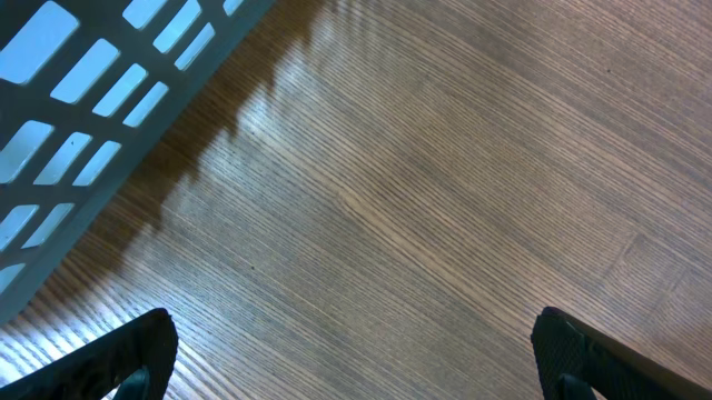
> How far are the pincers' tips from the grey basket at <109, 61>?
Approximately 13.6 cm
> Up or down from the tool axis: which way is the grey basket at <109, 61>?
Up
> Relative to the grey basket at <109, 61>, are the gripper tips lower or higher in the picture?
Lower
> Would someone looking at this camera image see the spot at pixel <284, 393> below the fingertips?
Yes
